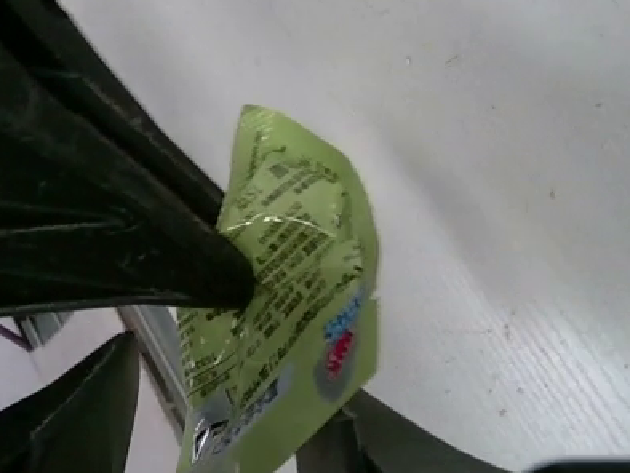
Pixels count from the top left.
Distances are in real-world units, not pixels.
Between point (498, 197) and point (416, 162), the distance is 3.7 cm.
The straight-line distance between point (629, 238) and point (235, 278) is 15.6 cm.
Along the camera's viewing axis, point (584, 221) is 24.4 cm out.
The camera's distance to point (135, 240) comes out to 14.5 cm.
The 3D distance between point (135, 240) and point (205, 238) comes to 1.7 cm.
